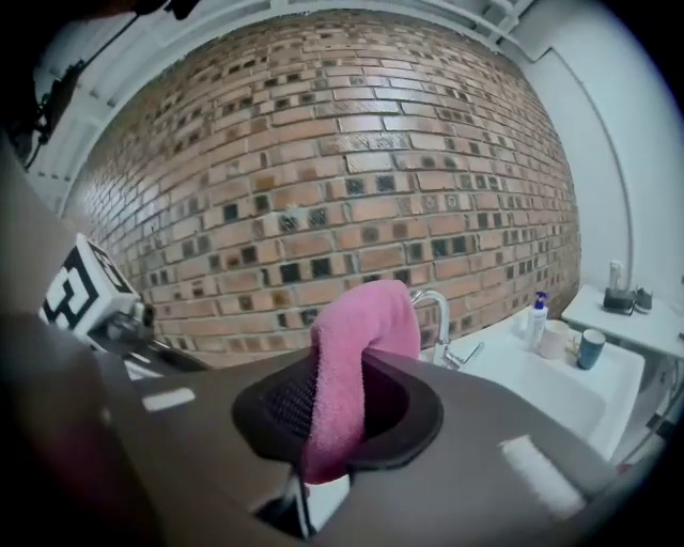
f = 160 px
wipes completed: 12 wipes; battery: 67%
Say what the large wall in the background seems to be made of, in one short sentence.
The wall seems to be made of bricks.
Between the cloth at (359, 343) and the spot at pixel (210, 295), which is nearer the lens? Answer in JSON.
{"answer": "cloth at (359, 343)"}
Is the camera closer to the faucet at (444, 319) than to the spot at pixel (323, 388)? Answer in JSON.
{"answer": false}
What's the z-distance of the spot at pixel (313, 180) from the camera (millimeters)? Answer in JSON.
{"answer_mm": 350}
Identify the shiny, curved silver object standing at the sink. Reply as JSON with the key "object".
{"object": "faucet"}
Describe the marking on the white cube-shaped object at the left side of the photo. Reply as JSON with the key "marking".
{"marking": "black and white square fiducial-style pattern"}
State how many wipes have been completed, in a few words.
12 wipes completed
